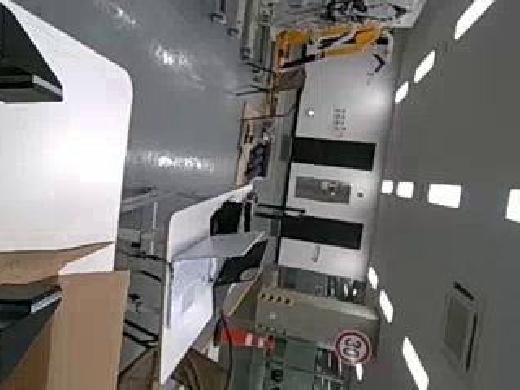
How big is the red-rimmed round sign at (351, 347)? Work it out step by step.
Physical span: about 46.4 cm
Endpoints: (335, 347), (371, 347)
Apparent span = 371 - 335 = 36 px
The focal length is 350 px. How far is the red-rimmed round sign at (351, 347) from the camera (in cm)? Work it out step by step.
Distance = focal length * physical span / apparent span = 350 * 46.4 / 36 = 451.1 cm
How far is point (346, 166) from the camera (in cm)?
987.1
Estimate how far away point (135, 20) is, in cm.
221.0
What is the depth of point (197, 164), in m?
3.402
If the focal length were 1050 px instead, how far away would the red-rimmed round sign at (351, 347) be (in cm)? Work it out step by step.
Distance = focal length * physical span / apparent span = 1050 * 46.4 / 36 = 1353.3 cm
